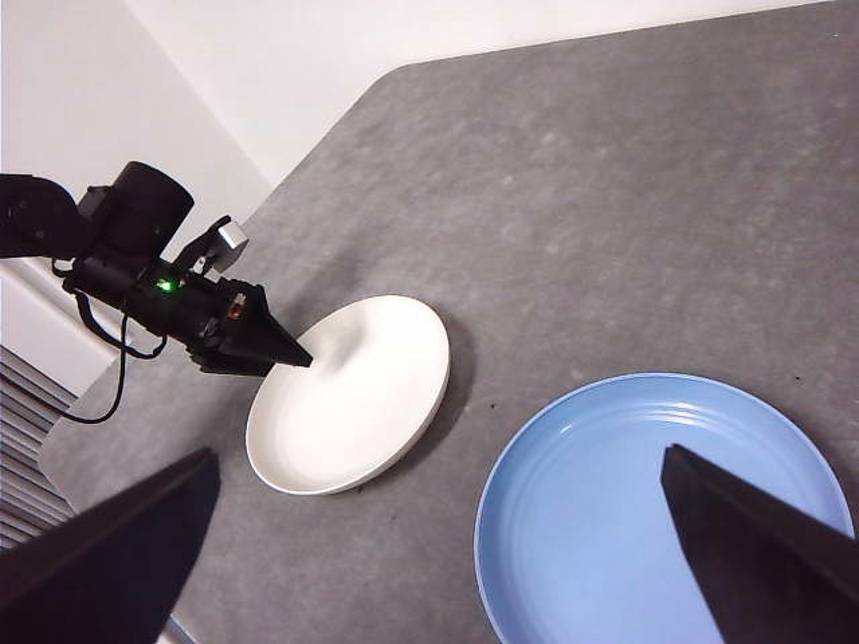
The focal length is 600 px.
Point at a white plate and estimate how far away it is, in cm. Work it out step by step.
Position in the image: (332, 423)
Endpoints: (271, 485), (430, 310)
Span in pixels = √((430 - 271)² + (485 - 310)²) = 236 px
Physical span ≈ 19.5 cm
Distance = focal length · physical span / span in pixels = 600 · 19.5 / 236 = 49.6 cm
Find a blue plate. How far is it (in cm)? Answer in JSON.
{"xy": [580, 562], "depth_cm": 35.7}
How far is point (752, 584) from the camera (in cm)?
9.2
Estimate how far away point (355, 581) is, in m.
0.42
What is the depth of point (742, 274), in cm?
44.0
